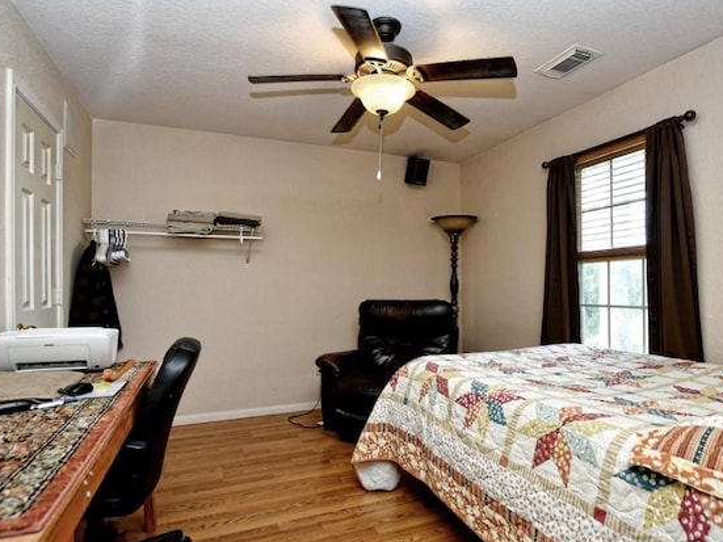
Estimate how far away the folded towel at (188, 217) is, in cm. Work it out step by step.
Endpoints: (167, 215), (215, 218)
True size: about 38.0 cm
Size in pixels = sqrt((215 - 167)^2 + (218 - 215)^2) = 48 px
Focal length: about 410 px
Distance = focal length * true size / size in pixels = 410 * 38.0 / 48 = 324.6 cm
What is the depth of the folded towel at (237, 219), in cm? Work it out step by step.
Endpoints: (214, 218), (261, 222)
True size: about 39.0 cm
Size in pixels = sqrt((261 - 214)^2 + (222 - 218)^2) = 47 px
Distance = focal length * true size / size in pixels = 410 * 39.0 / 47 = 340.2 cm
